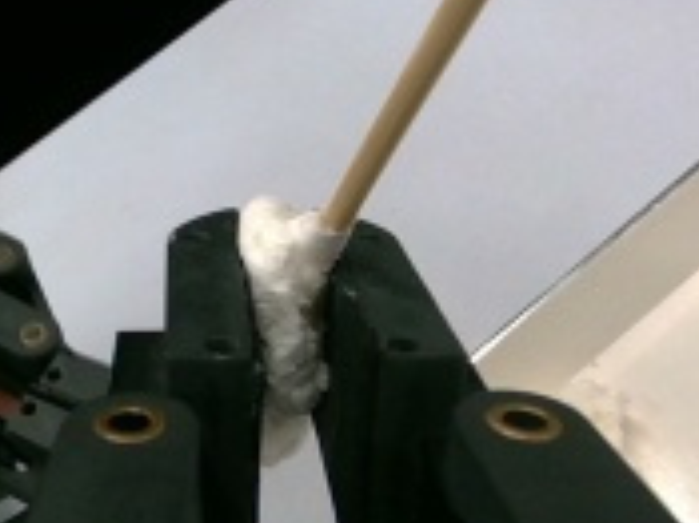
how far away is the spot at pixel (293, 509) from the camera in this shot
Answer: 21.2 cm
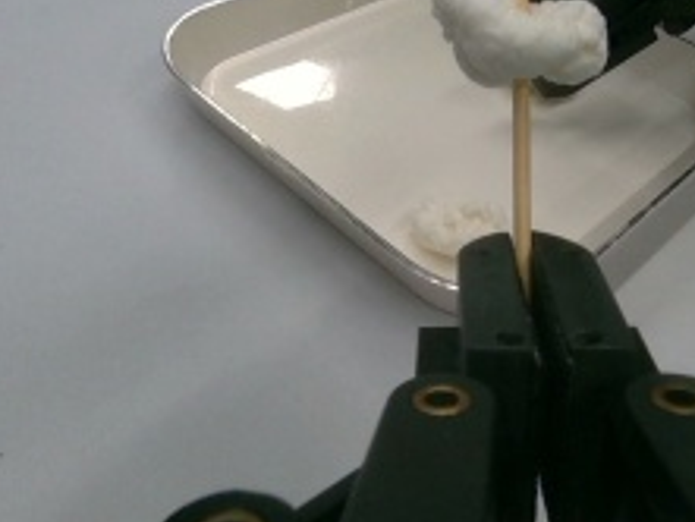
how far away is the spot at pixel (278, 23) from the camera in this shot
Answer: 24.4 cm
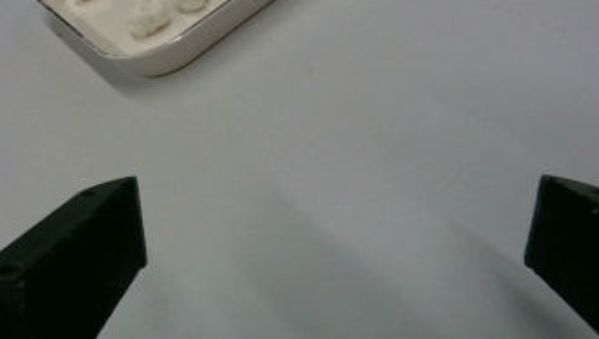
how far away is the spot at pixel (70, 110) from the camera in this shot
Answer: 18.9 cm
